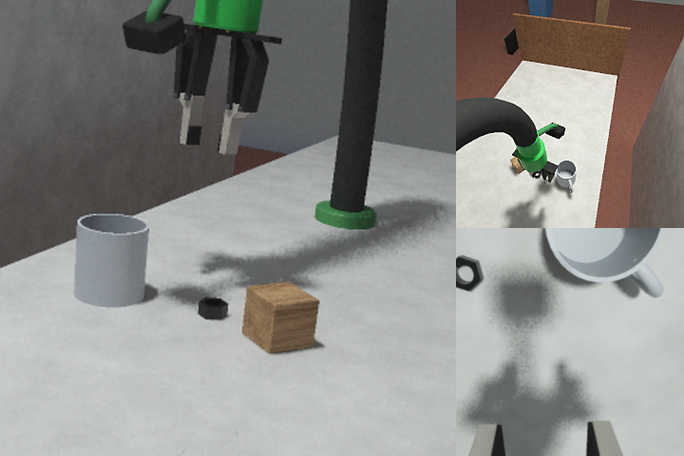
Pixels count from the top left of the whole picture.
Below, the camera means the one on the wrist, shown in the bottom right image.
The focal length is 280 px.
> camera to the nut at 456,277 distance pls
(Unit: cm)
23.5cm.
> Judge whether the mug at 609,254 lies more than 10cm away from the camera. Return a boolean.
True
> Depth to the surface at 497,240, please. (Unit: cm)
23.5cm.
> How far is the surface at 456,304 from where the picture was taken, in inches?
10.0in.
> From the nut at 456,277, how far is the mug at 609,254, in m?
0.133m.
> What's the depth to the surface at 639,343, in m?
0.286m.
